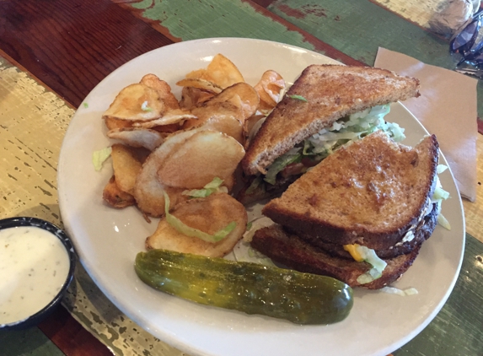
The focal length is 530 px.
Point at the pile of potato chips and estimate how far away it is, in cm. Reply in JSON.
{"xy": [186, 148], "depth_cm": 29.1}
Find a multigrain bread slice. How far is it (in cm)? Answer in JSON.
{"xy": [323, 107], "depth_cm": 35.0}
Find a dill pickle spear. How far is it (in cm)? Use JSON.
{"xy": [247, 287], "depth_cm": 27.0}
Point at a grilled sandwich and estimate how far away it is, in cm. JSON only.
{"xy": [357, 213], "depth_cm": 30.8}
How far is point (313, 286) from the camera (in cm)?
27.1
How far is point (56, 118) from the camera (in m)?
0.352
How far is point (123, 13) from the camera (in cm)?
42.7
